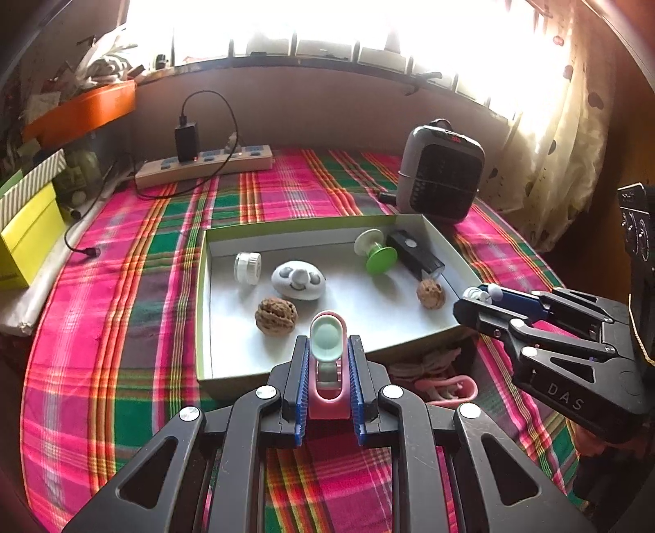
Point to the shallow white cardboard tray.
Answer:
(204, 287)

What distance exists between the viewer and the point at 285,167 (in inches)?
16.43

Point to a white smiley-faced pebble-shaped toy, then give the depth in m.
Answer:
[298, 280], 0.196 m

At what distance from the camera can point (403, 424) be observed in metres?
0.061

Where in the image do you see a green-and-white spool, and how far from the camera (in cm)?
(375, 250), 22.7 cm

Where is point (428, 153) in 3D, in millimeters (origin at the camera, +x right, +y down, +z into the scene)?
(124, -154, 267)

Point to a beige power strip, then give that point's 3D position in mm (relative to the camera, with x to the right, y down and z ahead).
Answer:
(205, 166), at (-202, -186, 354)

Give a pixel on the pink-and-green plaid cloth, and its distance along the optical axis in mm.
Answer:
(123,328), 163 mm

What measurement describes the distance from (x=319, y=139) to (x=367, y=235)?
0.397m

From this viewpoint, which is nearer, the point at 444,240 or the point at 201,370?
the point at 201,370

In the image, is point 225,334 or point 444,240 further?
point 444,240

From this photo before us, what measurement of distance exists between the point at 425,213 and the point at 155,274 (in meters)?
0.335

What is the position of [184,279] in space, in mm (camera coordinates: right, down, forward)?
(-134, 1, 210)

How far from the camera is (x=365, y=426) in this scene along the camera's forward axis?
66mm

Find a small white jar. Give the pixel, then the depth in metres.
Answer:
(248, 267), 0.197 metres

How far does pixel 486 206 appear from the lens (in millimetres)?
447

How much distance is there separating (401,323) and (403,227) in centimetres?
12.2

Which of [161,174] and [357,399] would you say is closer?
[357,399]

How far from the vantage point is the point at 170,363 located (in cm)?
15.4

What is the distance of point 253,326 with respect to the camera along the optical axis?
186 millimetres

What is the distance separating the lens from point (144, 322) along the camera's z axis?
17.2 cm

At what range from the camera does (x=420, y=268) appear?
0.769 ft

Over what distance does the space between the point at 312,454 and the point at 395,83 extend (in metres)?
0.663
